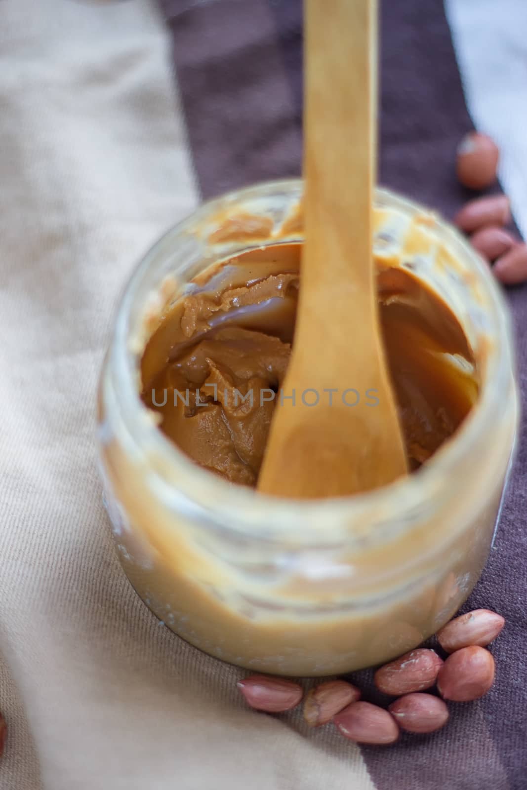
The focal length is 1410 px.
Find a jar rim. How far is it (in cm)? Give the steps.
Position in the image: (283, 510)
Edges: (128, 428), (504, 393)
Apparent size = √((504 − 128)² + (428 − 393)²) = 378 px
Physical size ≈ 6.5 cm
Depth = focal length × physical size / apparent size = 1410 × 6.5 / 378 = 24.2 cm
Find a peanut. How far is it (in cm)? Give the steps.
Position in the image: (471, 630)
Edges: (438, 641), (503, 618)
Apparent size = √((503 − 438)² + (641 − 618)²) = 69 px
Physical size ≈ 1.4 cm
Depth = focal length × physical size / apparent size = 1410 × 1.4 / 69 = 28.6 cm
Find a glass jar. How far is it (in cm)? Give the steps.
Position in the image: (288, 543)
Edges: (288, 674), (300, 184)
Apparent size = √((300 − 288)² + (674 − 184)²) = 490 px
Physical size ≈ 8.9 cm
Depth = focal length × physical size / apparent size = 1410 × 8.9 / 490 = 25.6 cm
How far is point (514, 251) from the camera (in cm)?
34.0
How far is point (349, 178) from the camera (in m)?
0.252
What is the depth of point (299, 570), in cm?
24.5
